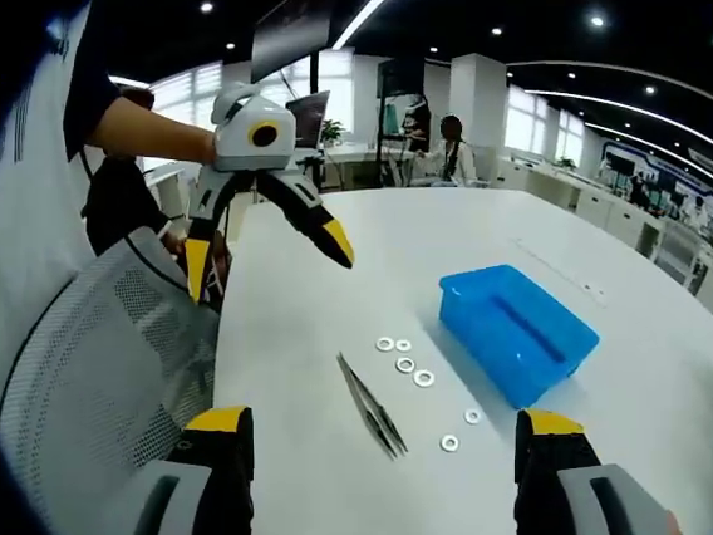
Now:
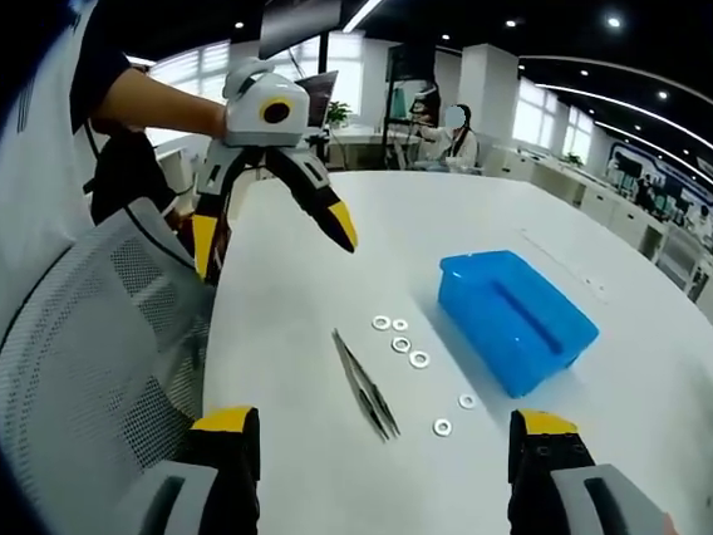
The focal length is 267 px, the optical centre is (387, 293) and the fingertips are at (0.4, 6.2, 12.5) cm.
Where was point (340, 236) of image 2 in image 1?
[337, 253]
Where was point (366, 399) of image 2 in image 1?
[374, 420]
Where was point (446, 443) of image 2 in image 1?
[453, 459]
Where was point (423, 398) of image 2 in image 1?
[430, 416]
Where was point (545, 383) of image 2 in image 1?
[548, 393]
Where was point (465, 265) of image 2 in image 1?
[465, 283]
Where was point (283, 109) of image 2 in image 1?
[270, 132]
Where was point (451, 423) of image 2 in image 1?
[458, 439]
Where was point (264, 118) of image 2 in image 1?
[253, 142]
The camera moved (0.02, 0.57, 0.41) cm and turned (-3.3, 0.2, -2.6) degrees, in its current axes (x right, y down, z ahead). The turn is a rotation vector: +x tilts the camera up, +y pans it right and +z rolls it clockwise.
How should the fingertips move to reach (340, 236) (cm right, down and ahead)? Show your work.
Match in image 1: (337, 253)
Lens distortion: small
With the camera's turn undone = (337, 253) rotated by (3.3, -0.2, 2.6) degrees = (338, 235)
Disparity in x = 338 - 340 = -2 px, too small to triangulate
Estimated depth ≈ 24.3 cm
Right of the camera ≈ -4.4 cm
Down from the camera ≈ -5.4 cm
From the fingertips = (right, down, depth) - fingertips = (-4.4, -5.4, 24.3) - (0.4, 6.2, 12.5) = (-4.8, -11.6, 11.8) cm
Would closing now pinch that exact spot? no
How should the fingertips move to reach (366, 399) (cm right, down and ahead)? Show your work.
Match in image 1: (374, 420)
Lens distortion: small
With the camera's turn undone = (374, 420) rotated by (3.3, -0.2, 2.6) degrees = (368, 401)
Disparity in x = 368 - 366 = 2 px, too small to triangulate
Estimated depth ≈ 20.8 cm
Right of the camera ≈ -1.7 cm
Down from the camera ≈ 8.7 cm
From the fingertips = (right, down, depth) - fingertips = (-1.7, 8.7, 20.8) - (0.4, 6.2, 12.5) = (-2.1, 2.5, 8.3) cm
Would closing now pinch that exact spot? no
